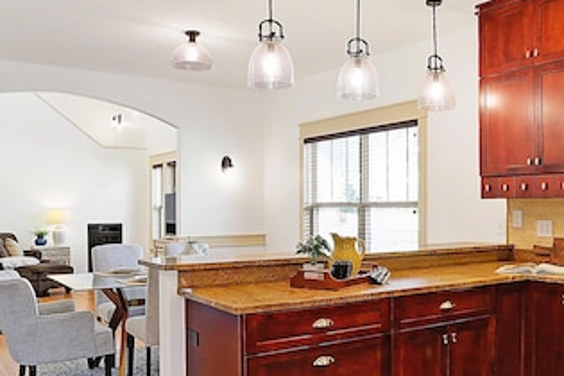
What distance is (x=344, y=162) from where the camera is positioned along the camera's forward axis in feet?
20.8

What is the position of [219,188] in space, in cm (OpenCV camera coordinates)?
(-71, 1, 737)

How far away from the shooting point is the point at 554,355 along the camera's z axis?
3346mm

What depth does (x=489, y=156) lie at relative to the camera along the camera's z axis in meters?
4.08

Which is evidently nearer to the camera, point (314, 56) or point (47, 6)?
point (47, 6)

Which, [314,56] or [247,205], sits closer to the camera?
[314,56]

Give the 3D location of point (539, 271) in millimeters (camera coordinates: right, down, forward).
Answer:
(1545, 498, 3562)

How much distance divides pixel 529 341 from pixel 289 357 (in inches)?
64.5

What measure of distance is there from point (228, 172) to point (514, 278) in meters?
4.49

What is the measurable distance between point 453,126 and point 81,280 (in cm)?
339

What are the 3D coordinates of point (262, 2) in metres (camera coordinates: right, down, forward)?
(-0.12, -1.24, 4.23)

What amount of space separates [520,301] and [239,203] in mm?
4446

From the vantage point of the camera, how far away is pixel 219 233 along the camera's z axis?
7.39 meters

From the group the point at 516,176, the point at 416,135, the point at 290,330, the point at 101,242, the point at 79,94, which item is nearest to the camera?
the point at 290,330

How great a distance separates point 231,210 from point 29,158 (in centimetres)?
622

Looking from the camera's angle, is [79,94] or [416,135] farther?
[79,94]

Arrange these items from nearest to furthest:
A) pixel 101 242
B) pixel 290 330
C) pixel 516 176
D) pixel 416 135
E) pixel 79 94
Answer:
pixel 290 330, pixel 516 176, pixel 416 135, pixel 79 94, pixel 101 242

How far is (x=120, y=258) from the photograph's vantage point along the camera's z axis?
21.1 ft

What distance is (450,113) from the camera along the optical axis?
4825 mm

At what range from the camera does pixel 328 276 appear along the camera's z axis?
3.03 m

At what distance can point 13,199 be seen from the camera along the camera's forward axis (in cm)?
1192

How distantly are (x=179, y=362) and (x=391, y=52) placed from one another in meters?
3.47

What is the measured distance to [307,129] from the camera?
6.78 meters
